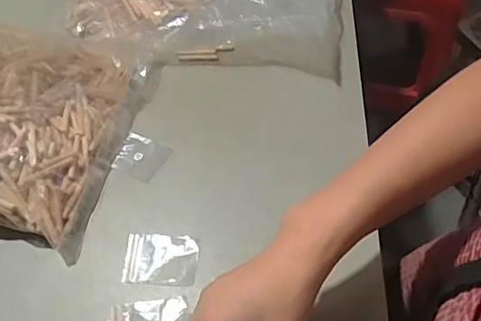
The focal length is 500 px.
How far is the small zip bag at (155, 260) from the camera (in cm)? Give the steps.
Endpoints: (124, 260), (198, 260)
Actual span ≈ 7.3 cm
Span in the image = 198 - 124 = 74 px
Distance from the camera = focal length · actual span / span in the image = 500 · 7.3 / 74 = 49.3 cm
